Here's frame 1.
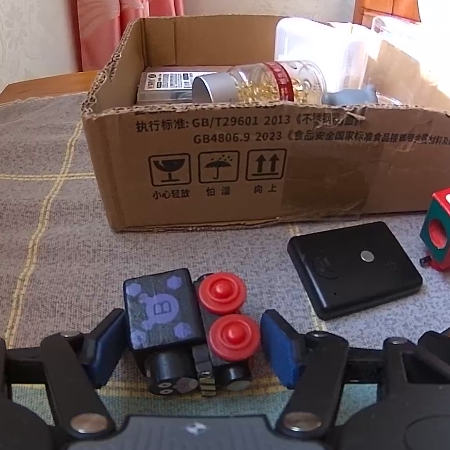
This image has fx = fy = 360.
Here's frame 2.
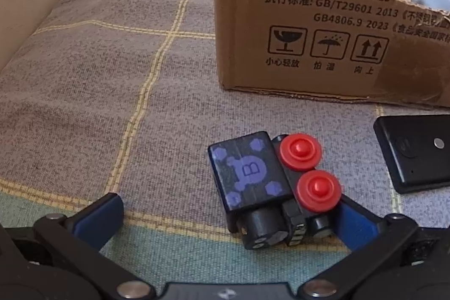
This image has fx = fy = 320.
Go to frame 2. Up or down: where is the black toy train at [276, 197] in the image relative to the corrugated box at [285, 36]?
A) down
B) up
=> A)
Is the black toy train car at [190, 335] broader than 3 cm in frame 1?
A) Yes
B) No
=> A)
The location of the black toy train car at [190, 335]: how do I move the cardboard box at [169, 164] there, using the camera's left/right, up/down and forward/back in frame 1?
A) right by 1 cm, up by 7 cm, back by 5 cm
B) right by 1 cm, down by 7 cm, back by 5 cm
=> B)
